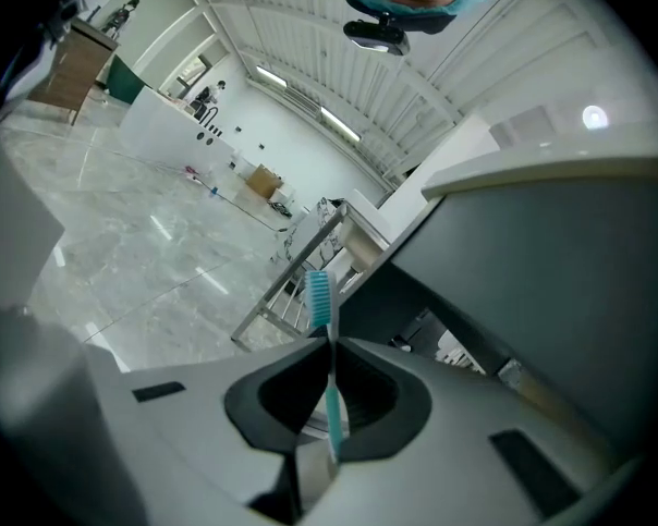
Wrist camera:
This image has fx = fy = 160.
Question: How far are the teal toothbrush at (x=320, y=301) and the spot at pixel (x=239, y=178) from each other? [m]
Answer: The teal toothbrush at (x=320, y=301) and the spot at pixel (x=239, y=178) sit about 4.8 metres from each other.

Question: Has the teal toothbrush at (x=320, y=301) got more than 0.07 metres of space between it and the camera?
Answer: yes

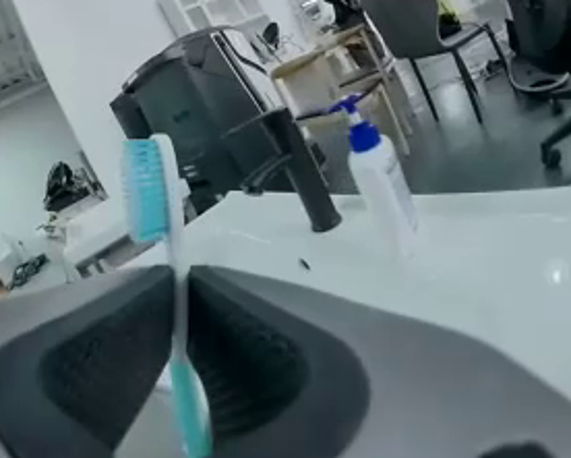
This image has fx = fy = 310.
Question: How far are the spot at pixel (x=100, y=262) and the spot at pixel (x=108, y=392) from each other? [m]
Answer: The spot at pixel (x=100, y=262) and the spot at pixel (x=108, y=392) sit about 1.0 metres from each other.

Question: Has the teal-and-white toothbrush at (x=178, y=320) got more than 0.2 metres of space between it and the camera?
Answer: no

